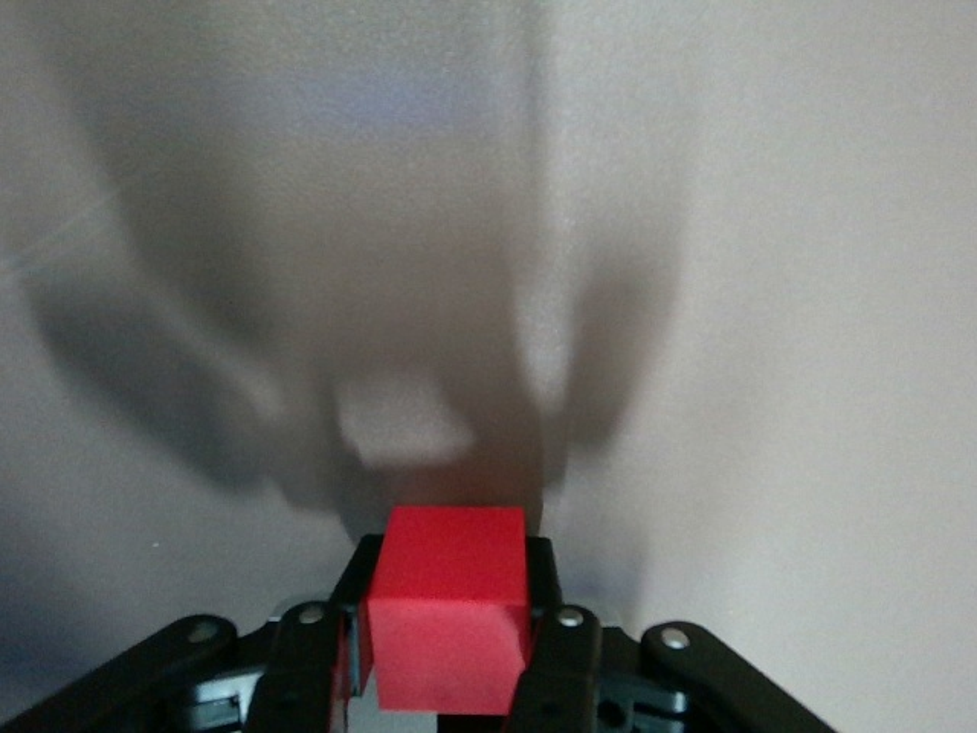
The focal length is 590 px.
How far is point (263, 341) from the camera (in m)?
0.139
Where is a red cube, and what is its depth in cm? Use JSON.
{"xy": [449, 591], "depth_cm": 12.5}
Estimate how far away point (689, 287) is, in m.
0.138
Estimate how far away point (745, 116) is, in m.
0.122
